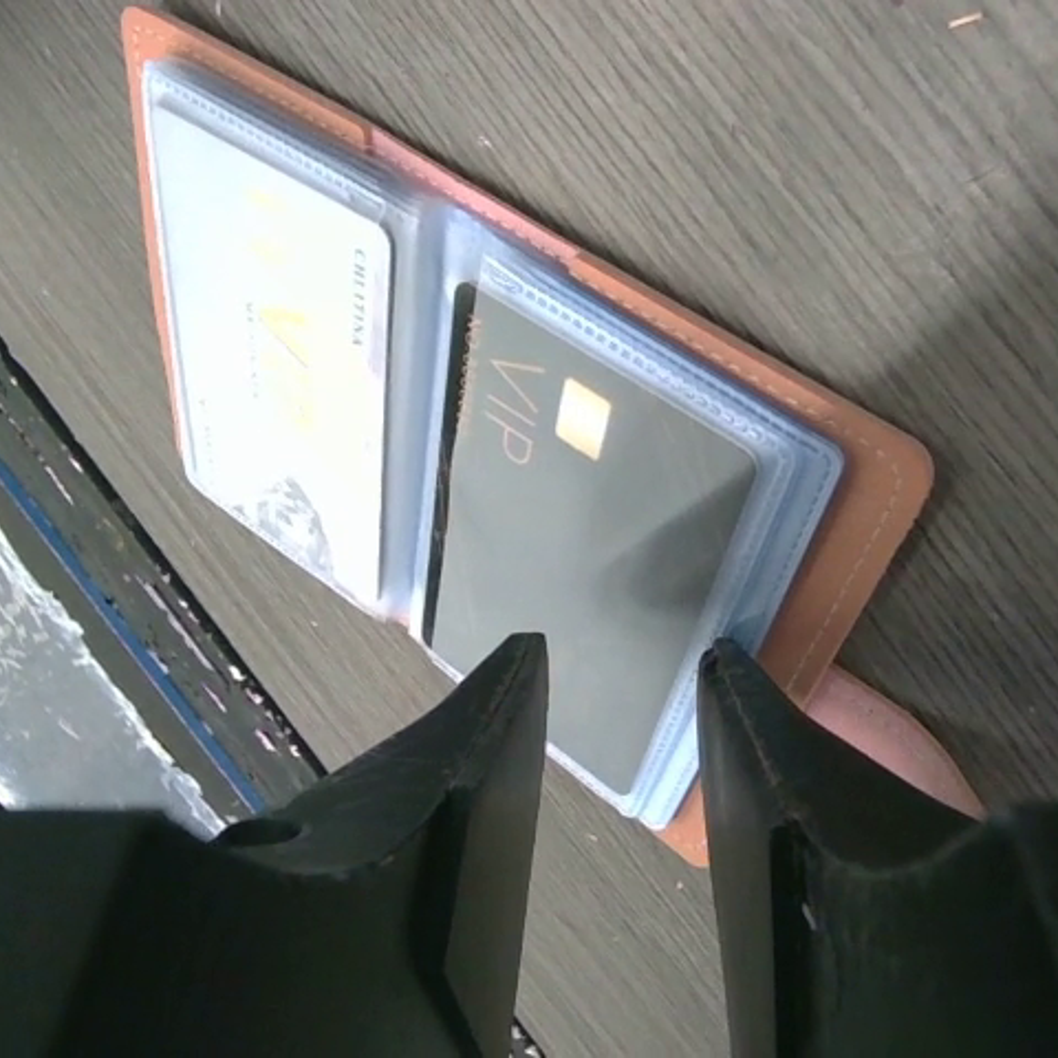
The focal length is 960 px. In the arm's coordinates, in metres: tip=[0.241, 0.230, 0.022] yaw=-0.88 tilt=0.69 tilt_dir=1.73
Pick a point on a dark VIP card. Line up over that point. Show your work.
Dark VIP card: at (594, 508)
Spot straight below the gripper: (642, 634)
Gap right in the picture ~ -0.008 m
Gap up in the picture ~ 0.021 m
Picture right, in the arm's axes = (cos(yaw), sin(yaw)) = (cos(-0.88), sin(-0.88)) = (0.637, -0.771)
Picture up, in the arm's axes = (-sin(yaw), cos(yaw)) = (0.771, 0.637)
Move = gap right * picture right + gap up * picture up = -0.008 * (0.637, -0.771) + 0.021 * (0.771, 0.637) = (0.011, 0.020) m
Goal = tip + move = (0.241, 0.230) + (0.011, 0.020) = (0.252, 0.250) m
Length of the move = sqrt(0.011**2 + 0.020**2) = 0.023 m
Lined up before the move (within 0.02 m)? 0.023 >= 0.02, so no
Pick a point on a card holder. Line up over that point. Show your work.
Card holder: at (882, 468)
Spot straight below the gripper: (642, 634)
Gap right in the picture ~ 0.034 m
Gap up in the picture ~ 0.038 m
Picture right, in the arm's axes = (cos(yaw), sin(yaw)) = (cos(-0.88), sin(-0.88)) = (0.637, -0.771)
Picture up, in the arm's axes = (-sin(yaw), cos(yaw)) = (0.771, 0.637)
Move = gap right * picture right + gap up * picture up = 0.034 * (0.637, -0.771) + 0.038 * (0.771, 0.637) = (0.051, -0.002) m
Goal = tip + move = (0.241, 0.230) + (0.051, -0.002) = (0.292, 0.228) m
Length of the move = sqrt(0.051**2 + (-0.002)**2) = 0.051 m
Lined up before the move (within 0.02 m)? 0.051 >= 0.02, so no
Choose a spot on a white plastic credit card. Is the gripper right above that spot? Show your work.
White plastic credit card: at (276, 355)
Spot straight below the gripper: (642, 634)
Gap right in the picture ~ -0.078 m
Gap up in the picture ~ 0.032 m
Picture right, in the arm's axes = (cos(yaw), sin(yaw)) = (cos(-0.88), sin(-0.88)) = (0.637, -0.771)
Picture up, in the arm's axes = (-sin(yaw), cos(yaw)) = (0.771, 0.637)
Move = gap right * picture right + gap up * picture up = -0.078 * (0.637, -0.771) + 0.032 * (0.771, 0.637) = (-0.025, 0.081) m
Goal = tip + move = (0.241, 0.230) + (-0.025, 0.081) = (0.216, 0.311) m
Length of the move = sqrt((-0.025)**2 + 0.081**2) = 0.085 m
Lined up (within 0.02 m)? 0.085 >= 0.02, so no
